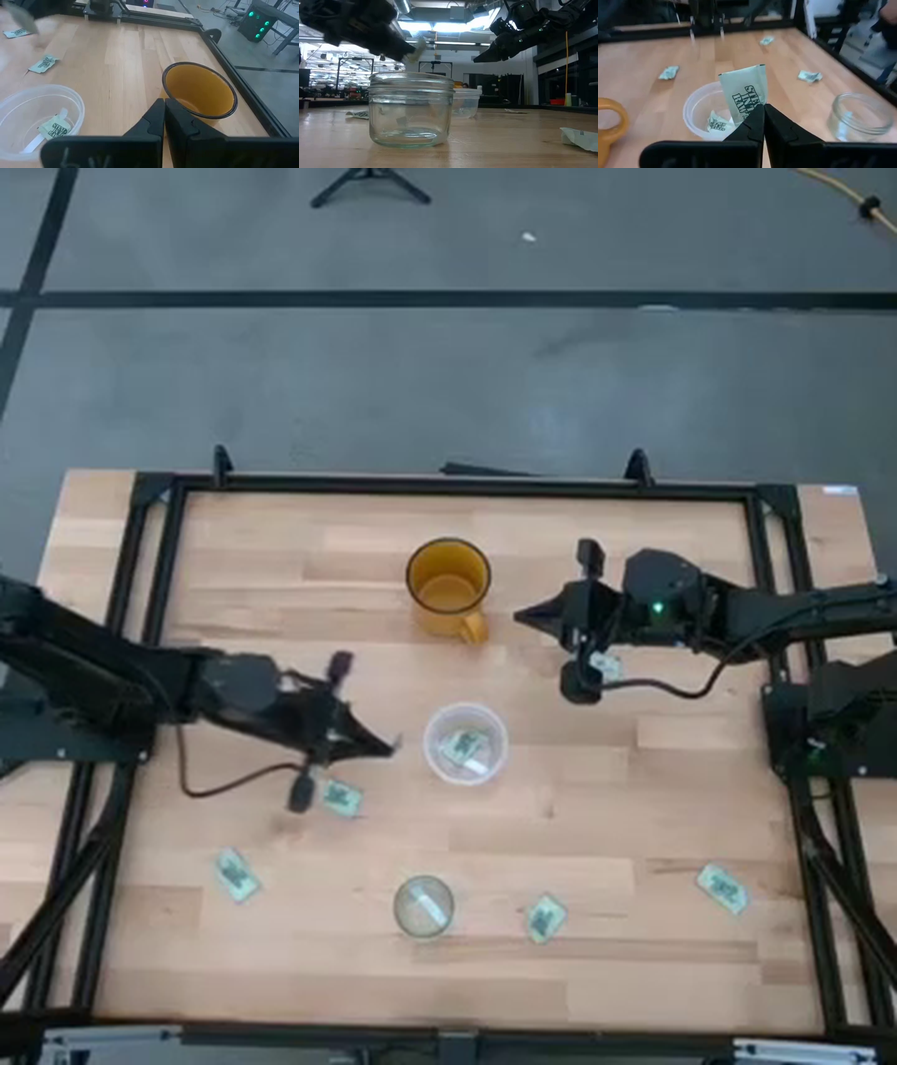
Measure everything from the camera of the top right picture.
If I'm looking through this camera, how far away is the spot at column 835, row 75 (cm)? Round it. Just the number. 37
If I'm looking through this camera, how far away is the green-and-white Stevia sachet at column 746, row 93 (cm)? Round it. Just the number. 11
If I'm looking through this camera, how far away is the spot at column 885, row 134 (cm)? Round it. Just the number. 24
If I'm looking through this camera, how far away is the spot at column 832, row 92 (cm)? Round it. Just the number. 32
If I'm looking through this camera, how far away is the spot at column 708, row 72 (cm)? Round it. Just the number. 38
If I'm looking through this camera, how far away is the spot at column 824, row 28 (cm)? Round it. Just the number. 65
